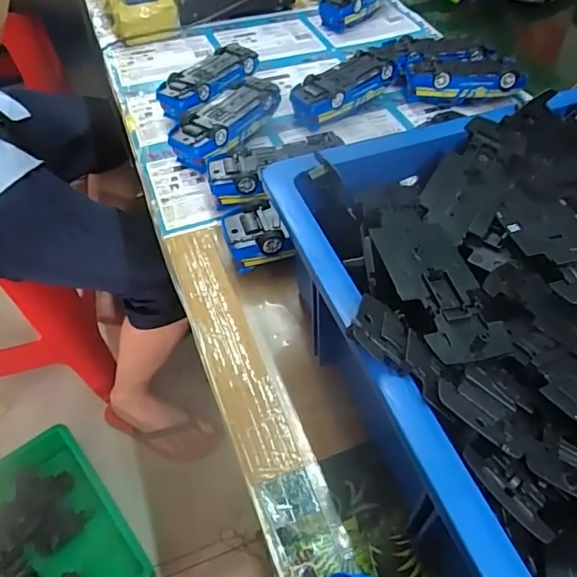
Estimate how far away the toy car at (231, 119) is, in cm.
52.4
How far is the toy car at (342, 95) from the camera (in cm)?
56.3
